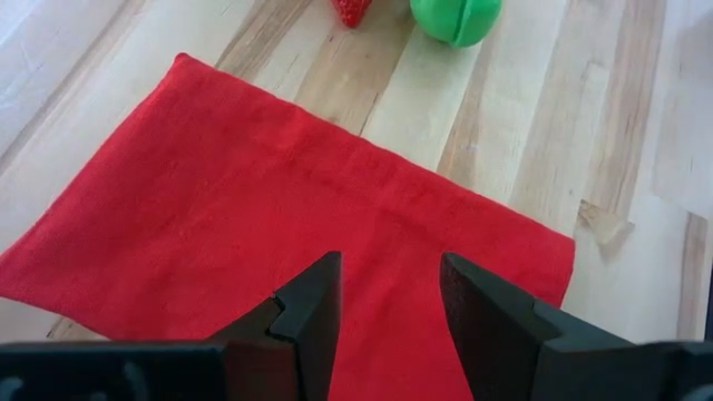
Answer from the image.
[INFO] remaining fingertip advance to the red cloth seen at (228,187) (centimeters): 7.1
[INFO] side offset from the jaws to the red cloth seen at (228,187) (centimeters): left by 7.4
